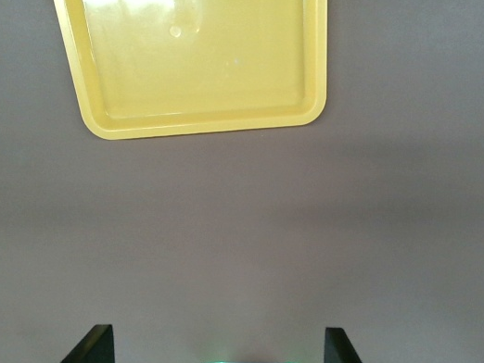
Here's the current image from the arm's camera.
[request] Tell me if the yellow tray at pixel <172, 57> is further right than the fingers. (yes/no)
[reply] No
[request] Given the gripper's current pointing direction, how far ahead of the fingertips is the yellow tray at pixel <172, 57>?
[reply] Roughly 0.351 meters.
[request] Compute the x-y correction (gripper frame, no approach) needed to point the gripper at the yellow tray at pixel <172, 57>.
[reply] Left 0.086 meters; up 0.219 meters.
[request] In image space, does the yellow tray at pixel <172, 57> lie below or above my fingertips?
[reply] Above.
